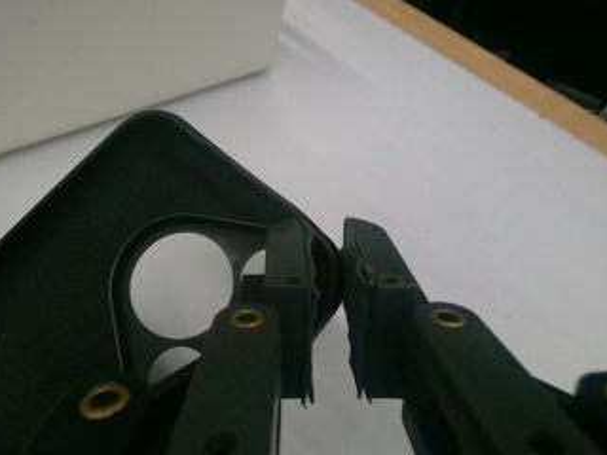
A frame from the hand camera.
The spot at (393,385) sits 8.1 centimetres from the camera.
The spot at (173,80) sits 22.6 centimetres from the camera.
The spot at (433,435) sits 6.3 centimetres from the camera.
The spot at (36,342) sits 8.6 centimetres from the camera.
The spot at (266,177) sits 22.2 centimetres from the camera.
